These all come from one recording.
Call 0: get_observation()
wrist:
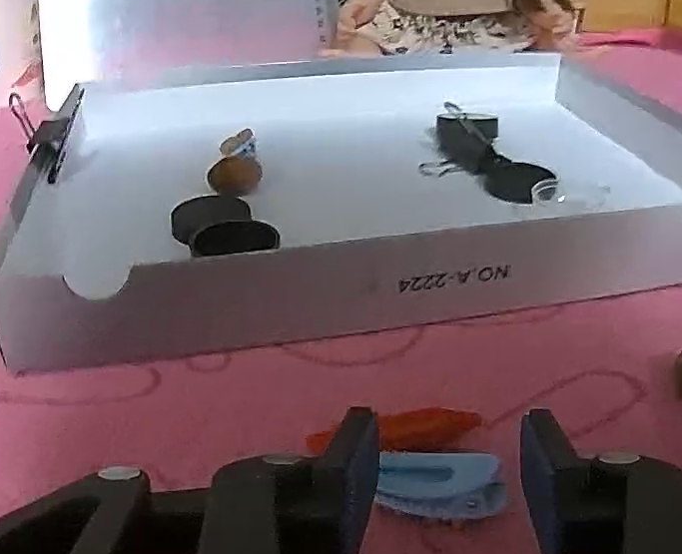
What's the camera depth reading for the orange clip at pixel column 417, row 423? The orange clip at pixel column 417, row 423 appears at a camera distance of 0.193 m.
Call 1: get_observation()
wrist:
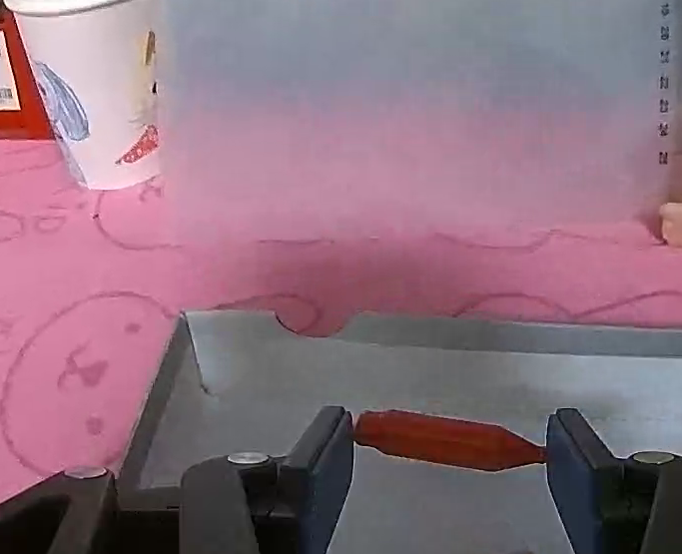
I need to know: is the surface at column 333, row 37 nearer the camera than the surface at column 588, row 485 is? No.
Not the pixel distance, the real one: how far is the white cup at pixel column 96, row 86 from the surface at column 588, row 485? A string stretched from the white cup at pixel column 96, row 86 to the surface at column 588, row 485 would measure 0.254 m.
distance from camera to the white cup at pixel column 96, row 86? The z-distance from the camera to the white cup at pixel column 96, row 86 is 0.287 m.
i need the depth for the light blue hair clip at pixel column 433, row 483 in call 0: The distance between the camera and the light blue hair clip at pixel column 433, row 483 in call 0 comes out to 0.172 m.
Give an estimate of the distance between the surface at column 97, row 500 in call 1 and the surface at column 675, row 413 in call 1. The real-world distance between the surface at column 97, row 500 in call 1 and the surface at column 675, row 413 in call 1 is approximately 0.172 m.
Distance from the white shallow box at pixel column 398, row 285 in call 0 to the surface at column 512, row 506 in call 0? The surface at column 512, row 506 in call 0 and the white shallow box at pixel column 398, row 285 in call 0 are 0.084 m apart.
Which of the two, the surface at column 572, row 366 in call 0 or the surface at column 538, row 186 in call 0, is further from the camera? Of the surface at column 572, row 366 in call 0 and the surface at column 538, row 186 in call 0, the camera is farther from the surface at column 538, row 186 in call 0.
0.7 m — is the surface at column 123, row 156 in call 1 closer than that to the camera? Yes.
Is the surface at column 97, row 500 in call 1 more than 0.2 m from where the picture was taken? No.
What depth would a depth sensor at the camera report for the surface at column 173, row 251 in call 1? The z-distance from the camera to the surface at column 173, row 251 in call 1 is 0.288 m.
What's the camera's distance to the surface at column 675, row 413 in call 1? Relative to the camera, the surface at column 675, row 413 in call 1 sits at a depth of 0.202 m.
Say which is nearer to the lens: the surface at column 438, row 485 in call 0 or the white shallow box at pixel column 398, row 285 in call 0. Looking at the surface at column 438, row 485 in call 0 and the white shallow box at pixel column 398, row 285 in call 0, what sits nearer the lens is the surface at column 438, row 485 in call 0.
